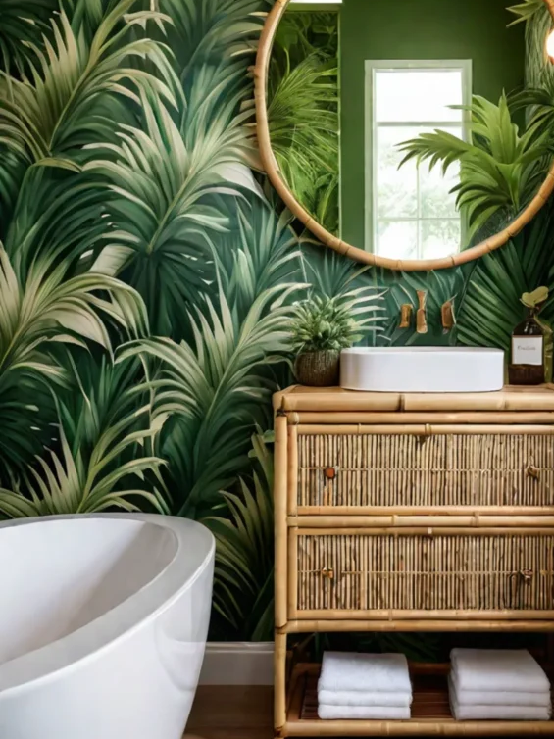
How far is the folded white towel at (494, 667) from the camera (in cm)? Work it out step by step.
Edges: (450, 669), (545, 674)
Physical size ≈ 23.9 cm
Size in pixels = √((545 − 450)² + (674 − 669)²) = 95 px
Focal length ≈ 820 px
Depth = focal length × physical size / size in pixels = 820 × 23.9 / 95 = 206.3 cm
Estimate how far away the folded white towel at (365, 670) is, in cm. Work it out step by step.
Edges: (320, 670), (409, 674)
Physical size ≈ 22.6 cm
Size in pixels = √((409 − 320)² + (674 − 670)²) = 89 px
Depth = focal length × physical size / size in pixels = 820 × 22.6 / 89 = 208.2 cm
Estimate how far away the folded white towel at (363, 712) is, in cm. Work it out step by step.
Edges: (317, 712), (411, 712)
Physical size ≈ 23.1 cm
Size in pixels = 411 − 317 = 94 px
Depth = focal length × physical size / size in pixels = 820 × 23.1 / 94 = 201.5 cm
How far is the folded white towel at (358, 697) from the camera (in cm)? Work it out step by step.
Edges: (317, 696), (412, 700)
Physical size ≈ 23.5 cm
Size in pixels = √((412 − 317)² + (700 − 696)²) = 95 px
Depth = focal length × physical size / size in pixels = 820 × 23.5 / 95 = 202.8 cm
